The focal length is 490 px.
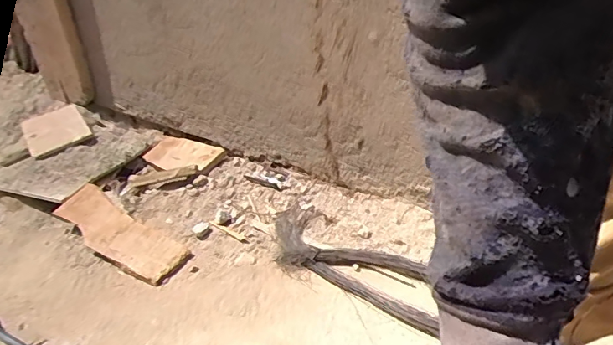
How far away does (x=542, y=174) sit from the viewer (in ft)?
0.755

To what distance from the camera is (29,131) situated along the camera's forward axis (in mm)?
1079

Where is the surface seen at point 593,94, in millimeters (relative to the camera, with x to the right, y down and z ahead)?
(130, -36, 222)

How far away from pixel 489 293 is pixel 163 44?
95.4cm

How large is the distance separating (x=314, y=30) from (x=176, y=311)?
506 millimetres

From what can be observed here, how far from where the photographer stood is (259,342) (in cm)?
66.7

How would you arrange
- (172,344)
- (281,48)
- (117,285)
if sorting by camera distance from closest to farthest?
(172,344), (117,285), (281,48)

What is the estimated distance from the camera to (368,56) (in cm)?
81.2

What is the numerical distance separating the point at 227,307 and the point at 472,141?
560 millimetres

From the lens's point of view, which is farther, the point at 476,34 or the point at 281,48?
the point at 281,48

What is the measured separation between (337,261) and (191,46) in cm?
54.0

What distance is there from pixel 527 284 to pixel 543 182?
54mm

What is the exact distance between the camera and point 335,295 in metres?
0.742

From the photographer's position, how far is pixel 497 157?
0.790 ft

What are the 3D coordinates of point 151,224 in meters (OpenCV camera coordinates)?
(-0.277, 0.094, 0.877)

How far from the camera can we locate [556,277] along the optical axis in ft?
0.803

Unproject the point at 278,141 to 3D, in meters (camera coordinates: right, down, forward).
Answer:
(-0.057, -0.064, 1.000)

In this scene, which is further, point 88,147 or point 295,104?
point 88,147

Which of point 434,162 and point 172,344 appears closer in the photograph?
point 434,162

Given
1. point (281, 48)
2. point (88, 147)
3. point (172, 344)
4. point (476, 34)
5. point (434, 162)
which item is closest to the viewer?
point (476, 34)

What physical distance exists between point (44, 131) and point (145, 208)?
331 mm

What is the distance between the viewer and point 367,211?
903 millimetres

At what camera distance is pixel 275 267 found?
78.7cm
